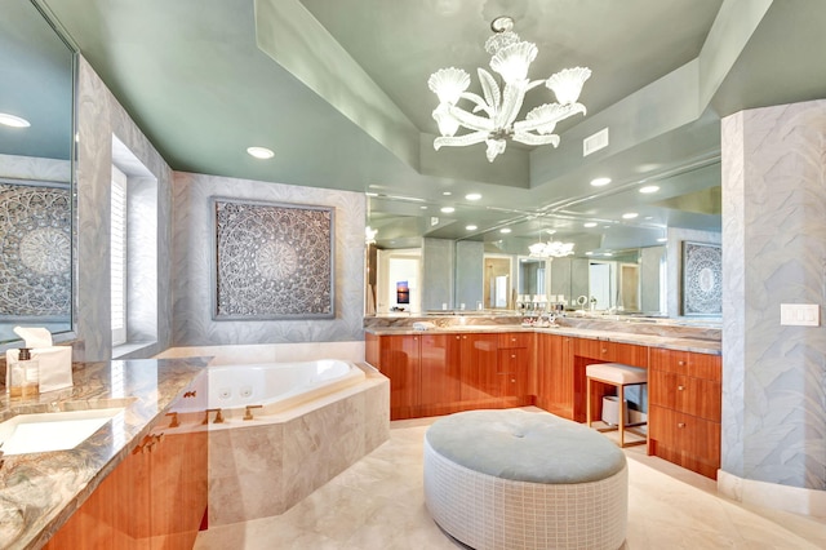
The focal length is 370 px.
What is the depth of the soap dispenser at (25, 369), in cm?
113.8
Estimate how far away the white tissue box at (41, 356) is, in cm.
123.2
